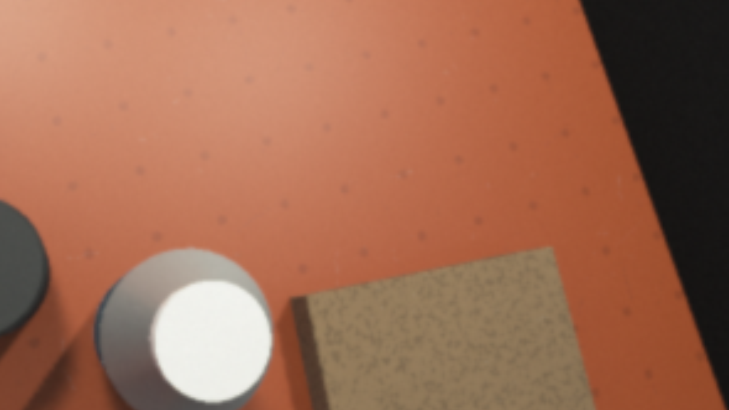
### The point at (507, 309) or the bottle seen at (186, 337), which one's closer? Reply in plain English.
In this photo, of the bottle seen at (186, 337) and the point at (507, 309), the one closer to the camera is the bottle seen at (186, 337).

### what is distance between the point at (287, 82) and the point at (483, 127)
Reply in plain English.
Between the point at (287, 82) and the point at (483, 127), the distance is 4 inches.

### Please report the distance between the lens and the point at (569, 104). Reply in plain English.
The camera is separated from the point at (569, 104) by 16 inches.

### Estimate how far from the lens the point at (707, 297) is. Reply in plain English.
Seen from the camera, the point at (707, 297) lies at a depth of 26 inches.

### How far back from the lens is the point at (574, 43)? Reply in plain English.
The depth at the point at (574, 43) is 16 inches.

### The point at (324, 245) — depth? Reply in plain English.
From the lens, the point at (324, 245) is about 14 inches away.

